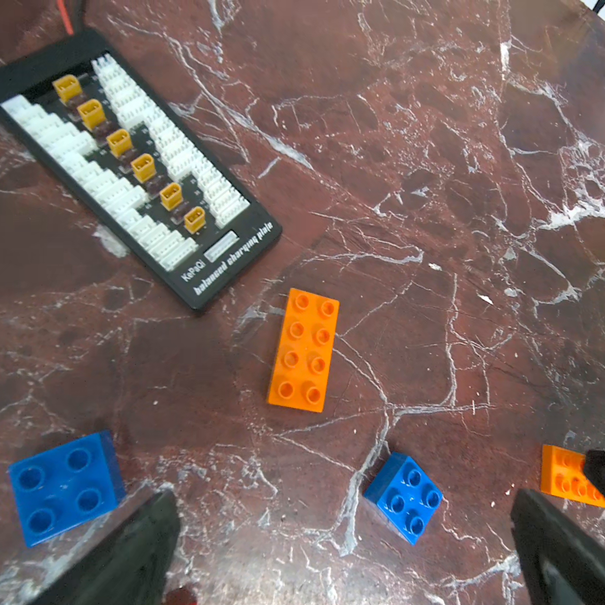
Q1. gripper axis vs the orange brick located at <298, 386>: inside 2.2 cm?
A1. nope

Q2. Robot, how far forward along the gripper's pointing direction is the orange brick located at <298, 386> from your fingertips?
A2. 9.4 cm

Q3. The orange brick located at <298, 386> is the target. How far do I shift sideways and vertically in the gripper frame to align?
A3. 2.5 cm left and 3.7 cm down

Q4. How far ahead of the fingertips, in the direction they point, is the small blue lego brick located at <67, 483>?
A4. 3.5 cm

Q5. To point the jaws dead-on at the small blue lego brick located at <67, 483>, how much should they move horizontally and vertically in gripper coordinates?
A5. 11.4 cm left and 3.6 cm down

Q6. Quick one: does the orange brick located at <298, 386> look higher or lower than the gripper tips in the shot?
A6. higher

